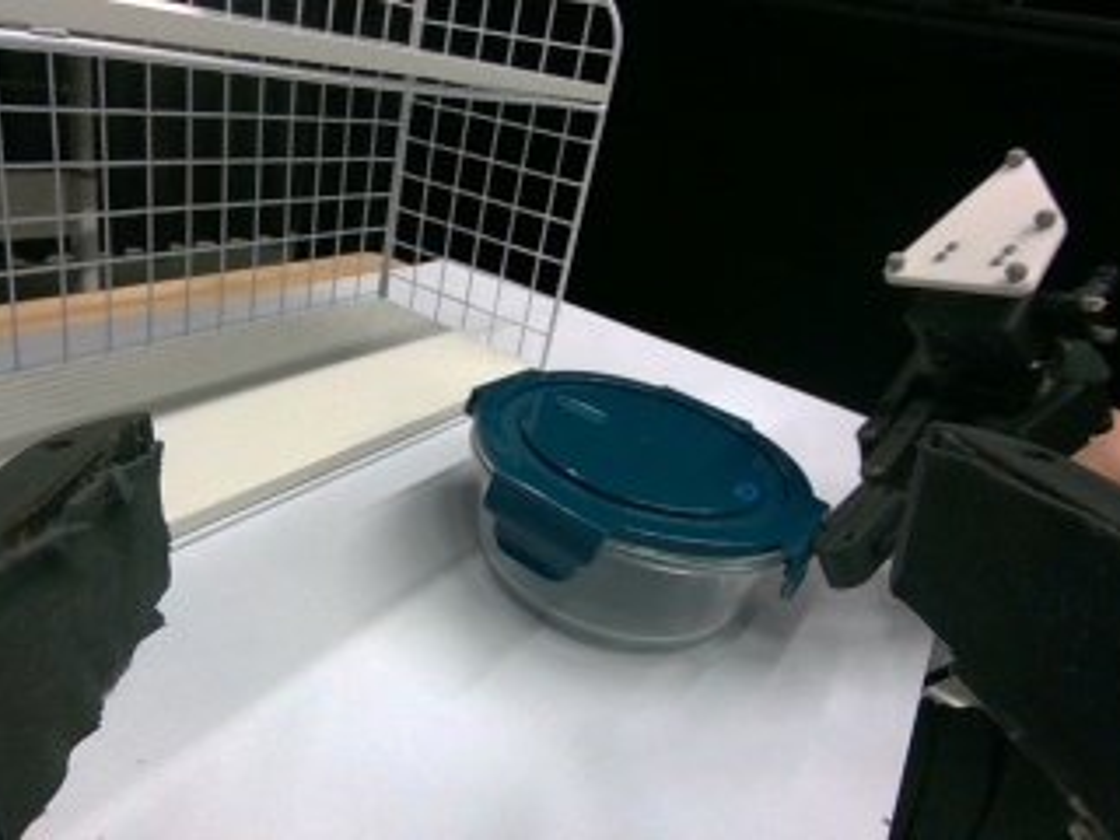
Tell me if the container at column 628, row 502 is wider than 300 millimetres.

no

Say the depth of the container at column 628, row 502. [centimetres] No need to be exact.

29 centimetres

